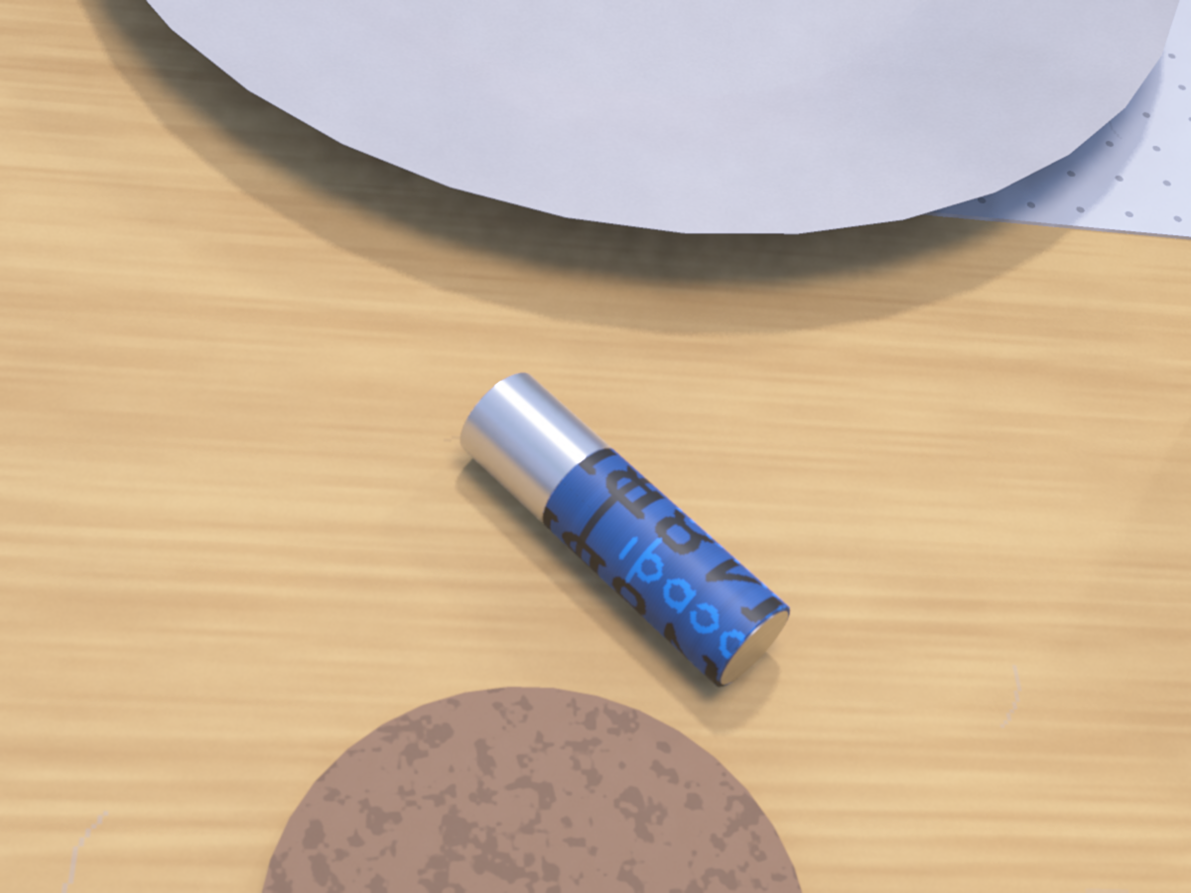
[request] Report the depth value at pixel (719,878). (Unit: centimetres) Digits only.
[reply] 29
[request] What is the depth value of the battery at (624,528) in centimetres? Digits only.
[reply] 31
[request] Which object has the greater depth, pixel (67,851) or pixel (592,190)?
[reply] pixel (592,190)
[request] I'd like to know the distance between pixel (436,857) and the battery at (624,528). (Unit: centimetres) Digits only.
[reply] 6
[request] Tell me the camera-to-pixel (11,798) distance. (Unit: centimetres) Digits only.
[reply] 28
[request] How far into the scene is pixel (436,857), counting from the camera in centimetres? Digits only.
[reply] 28
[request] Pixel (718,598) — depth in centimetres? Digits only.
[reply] 30
